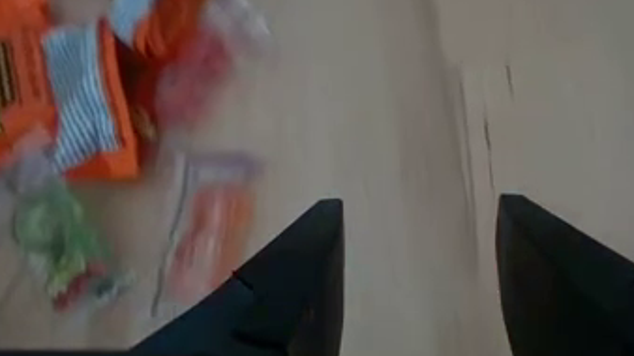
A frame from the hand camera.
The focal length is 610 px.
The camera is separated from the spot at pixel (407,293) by 19.7 centimeters.
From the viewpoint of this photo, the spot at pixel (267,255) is 8.4 centimeters away.
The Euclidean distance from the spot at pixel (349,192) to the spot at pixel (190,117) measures 7.0 centimeters.
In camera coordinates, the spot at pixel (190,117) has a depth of 23.6 centimeters.
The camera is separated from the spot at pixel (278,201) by 21.8 centimeters.
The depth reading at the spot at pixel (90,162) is 22.7 centimeters.
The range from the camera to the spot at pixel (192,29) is 23.8 centimeters.
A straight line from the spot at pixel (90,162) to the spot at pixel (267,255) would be 16.2 centimeters long.
